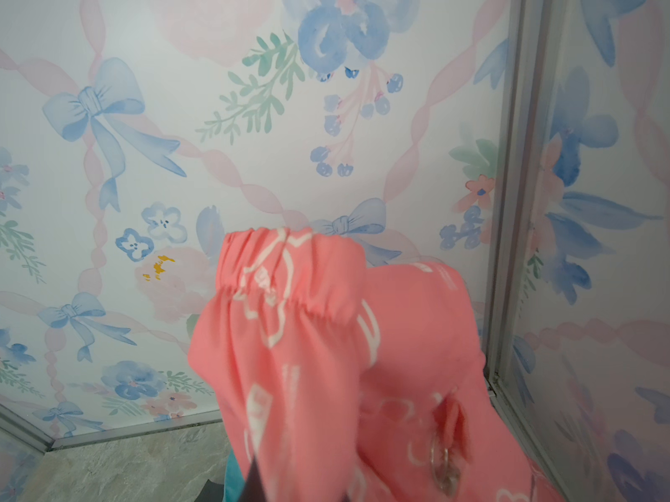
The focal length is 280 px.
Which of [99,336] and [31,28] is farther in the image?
[99,336]

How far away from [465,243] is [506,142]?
0.515 feet

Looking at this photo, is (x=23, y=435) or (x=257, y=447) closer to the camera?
(x=257, y=447)

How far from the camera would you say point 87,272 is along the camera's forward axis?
45.3cm

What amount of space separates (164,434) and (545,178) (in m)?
0.90

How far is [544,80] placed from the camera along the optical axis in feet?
1.17

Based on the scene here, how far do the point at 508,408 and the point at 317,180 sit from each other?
1.904 feet

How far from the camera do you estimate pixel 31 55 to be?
29.4cm

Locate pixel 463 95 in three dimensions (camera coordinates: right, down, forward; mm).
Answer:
(158, -185, 385)

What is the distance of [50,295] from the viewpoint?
466mm

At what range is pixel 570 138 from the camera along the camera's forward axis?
0.36m

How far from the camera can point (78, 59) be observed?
0.30 metres

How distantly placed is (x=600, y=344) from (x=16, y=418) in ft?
4.04

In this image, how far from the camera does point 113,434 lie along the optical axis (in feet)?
2.24

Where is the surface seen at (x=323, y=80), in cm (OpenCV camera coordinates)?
(-1.7, -20.0, 35.4)

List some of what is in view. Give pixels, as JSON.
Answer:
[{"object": "gathered cuff", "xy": [291, 269]}]

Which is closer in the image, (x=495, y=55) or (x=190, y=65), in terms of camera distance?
(x=190, y=65)

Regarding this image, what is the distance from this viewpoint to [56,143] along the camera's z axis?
0.34m
